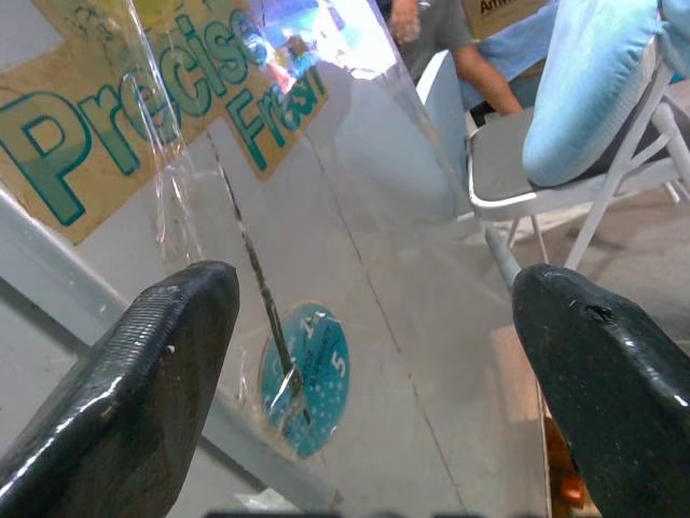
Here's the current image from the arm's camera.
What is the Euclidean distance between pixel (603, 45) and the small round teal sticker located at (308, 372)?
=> 62.1cm.
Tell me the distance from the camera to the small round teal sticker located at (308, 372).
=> 22.5cm.
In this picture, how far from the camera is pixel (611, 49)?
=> 57.7cm.
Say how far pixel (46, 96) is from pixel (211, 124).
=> 7.2cm.
